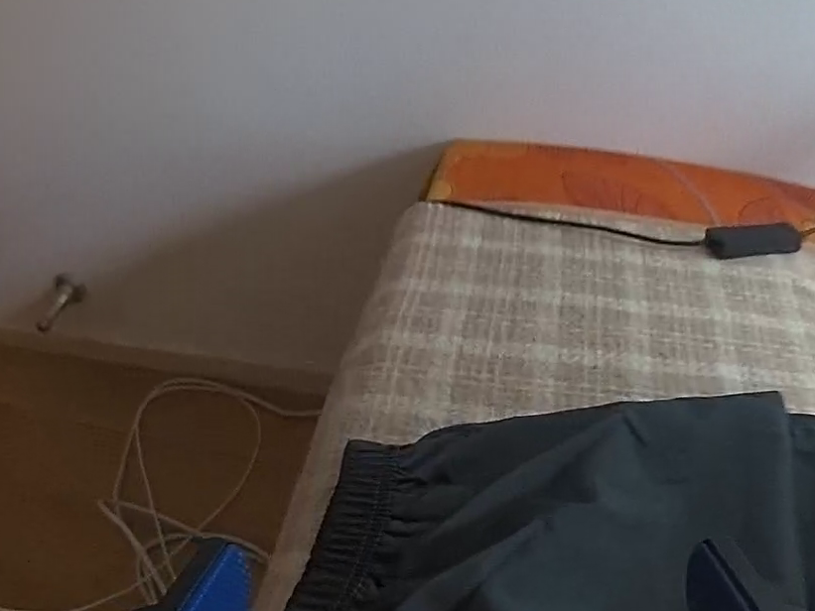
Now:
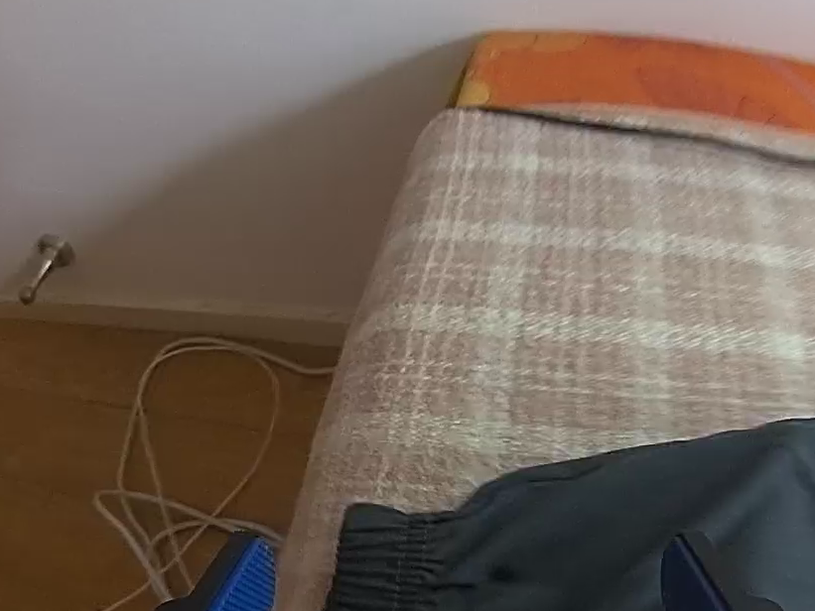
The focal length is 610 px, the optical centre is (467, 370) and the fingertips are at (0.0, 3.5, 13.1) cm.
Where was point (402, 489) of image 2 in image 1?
[381, 437]
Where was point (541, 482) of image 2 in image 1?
[467, 430]
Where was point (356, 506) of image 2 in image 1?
[353, 441]
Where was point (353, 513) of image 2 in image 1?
[351, 445]
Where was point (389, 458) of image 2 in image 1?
[374, 419]
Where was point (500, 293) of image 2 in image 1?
[449, 325]
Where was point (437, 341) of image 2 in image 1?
[406, 353]
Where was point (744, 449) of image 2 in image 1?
[593, 414]
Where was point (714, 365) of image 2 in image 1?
[586, 373]
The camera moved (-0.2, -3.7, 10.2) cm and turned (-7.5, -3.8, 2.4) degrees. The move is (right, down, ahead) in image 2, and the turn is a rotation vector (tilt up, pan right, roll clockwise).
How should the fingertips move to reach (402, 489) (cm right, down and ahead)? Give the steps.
In image 1: (381, 437)
Lens distortion: small
Without the rotation = (381, 437) rotated by (7.5, 3.8, -2.4) degrees = (424, 359)
Disparity in y = 359 - 489 = -130 px
Pixels from centre = 359 - 370 = -11 px
Depth = (focal length * move down - pixels from centre * move ahead) / disparity = (610 * (-3.7) - (-11) * 10.2) / (-130) = (-2257 - (-112.2)) / (-130) = -2144.8 / (-130) = 16.5 cm
Right of the camera = (x - centre x) * depth / focal length = (402 - 467) * 16.5 / 610 = -1.8 cm
Down from the camera = (y - centre y) * depth / focal length = (489 - 370) * 16.5 / 610 = 3.2 cm
Offset = (right, down, depth) - fingertips = (-1.8, 3.2, 16.5) - (0.0, 3.5, 13.1) = (-1.8, -0.3, 3.4) cm
If I closed now, would that point be between the fingertips? no
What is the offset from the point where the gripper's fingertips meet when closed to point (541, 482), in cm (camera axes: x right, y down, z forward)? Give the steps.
In image 1: (467, 430)
Lens distortion: small
Without the rotation = (467, 430) rotated by (7.5, 3.8, -2.4) degrees = (508, 349)
Disparity in y = 349 - 482 = -133 px
Pixels from centre = 349 - 370 = -21 px
Depth = (focal length * move down - pixels from centre * move ahead) / disparity = (610 * (-3.7) - (-21) * 10.2) / (-133) = (-2257 - (-214.2)) / (-133) = -2042.8 / (-133) = 15.4 cm
Right of the camera = (x - centre x) * depth / focal length = (541 - 467) * 15.4 / 610 = 1.9 cm
Down from the camera = (y - centre y) * depth / focal length = (482 - 370) * 15.4 / 610 = 2.8 cm
Offset = (right, down, depth) - fingertips = (1.9, 2.8, 15.4) - (0.0, 3.5, 13.1) = (1.9, -0.7, 2.3) cm
If I closed now, would that point be between the fingertips? no
